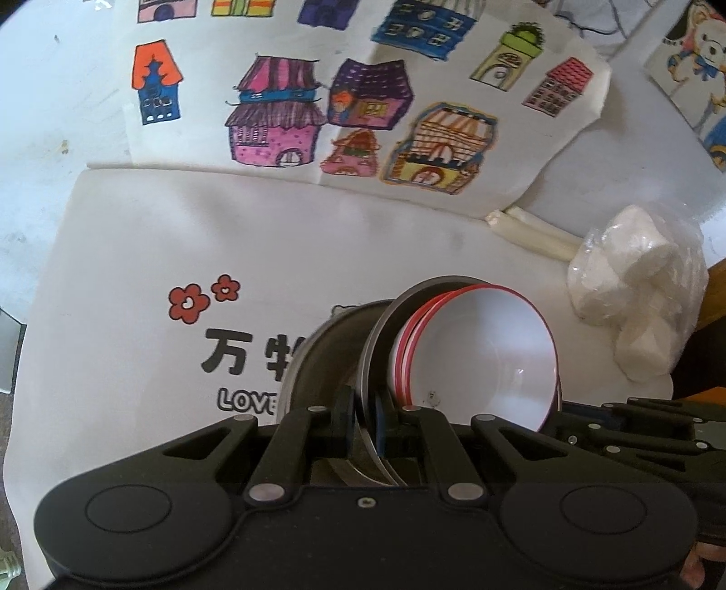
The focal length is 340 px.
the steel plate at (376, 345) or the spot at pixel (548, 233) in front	The steel plate at (376, 345).
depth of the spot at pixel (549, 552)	4 centimeters.
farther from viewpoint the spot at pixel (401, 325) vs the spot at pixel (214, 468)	The spot at pixel (401, 325).
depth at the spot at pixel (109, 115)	18 centimeters.
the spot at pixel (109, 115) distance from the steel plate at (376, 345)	28 centimeters.
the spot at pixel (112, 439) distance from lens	17 centimeters.
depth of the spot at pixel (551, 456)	7 centimeters.
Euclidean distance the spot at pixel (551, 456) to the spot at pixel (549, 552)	4 centimeters.
